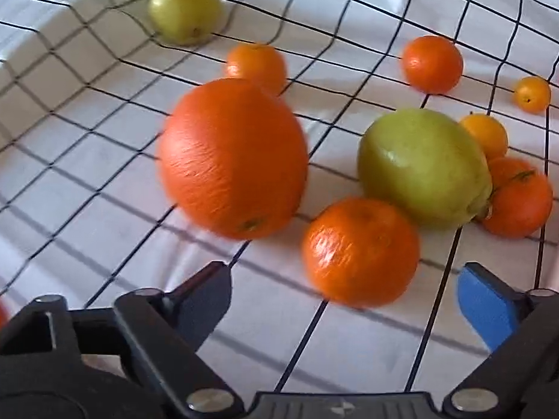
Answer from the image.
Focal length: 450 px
What gripper opening do I need for the tangerine near column 433, row 65? Roughly is fine.
Answer: 2 inches.
The big orange near column 232, row 149: how wide? Roughly is fine.
Answer: 3 inches.
How do the tangerine near column 433, row 65 and the big orange near column 232, row 149 compare, which is closer to the camera?
Answer: The big orange.
